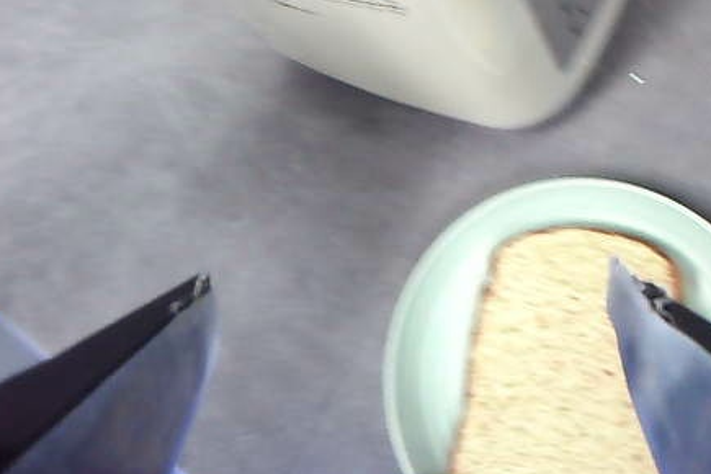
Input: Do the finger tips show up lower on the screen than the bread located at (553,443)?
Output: no
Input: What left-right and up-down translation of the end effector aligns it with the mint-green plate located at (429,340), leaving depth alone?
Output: 0.3 inches right, 7.1 inches down
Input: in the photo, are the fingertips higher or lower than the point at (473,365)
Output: higher
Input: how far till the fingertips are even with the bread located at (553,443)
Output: approximately 6.5 inches
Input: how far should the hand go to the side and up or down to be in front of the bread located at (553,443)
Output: 2.6 inches right, 7.4 inches down
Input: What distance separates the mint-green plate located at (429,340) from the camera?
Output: approximately 16.6 inches
